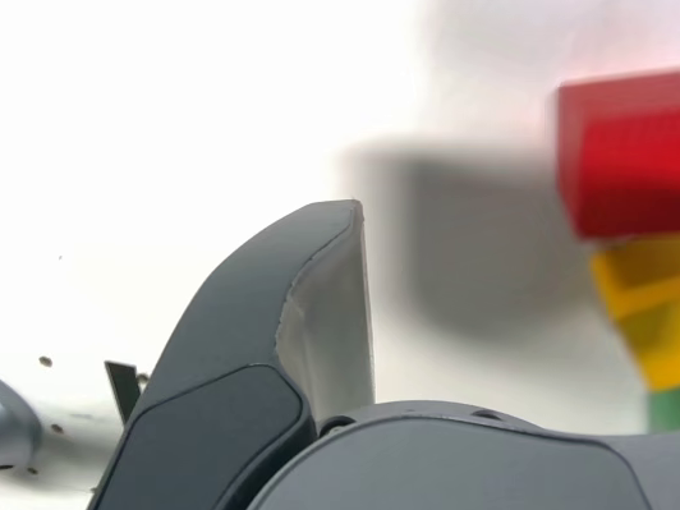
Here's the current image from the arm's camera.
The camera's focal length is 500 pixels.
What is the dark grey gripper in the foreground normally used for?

It is used for grasping and holding objects.

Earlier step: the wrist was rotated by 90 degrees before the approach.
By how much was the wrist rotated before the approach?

90 degrees

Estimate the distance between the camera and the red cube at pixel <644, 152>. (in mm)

~139 mm.

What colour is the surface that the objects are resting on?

White

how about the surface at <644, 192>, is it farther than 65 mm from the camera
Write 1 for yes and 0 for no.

1

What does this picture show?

A close-up wrist-camera view of a dark grey robot gripper over a white surface, with blurry red, yellow and green blocks at the right edge.

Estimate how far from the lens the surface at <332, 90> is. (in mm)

~186 mm.

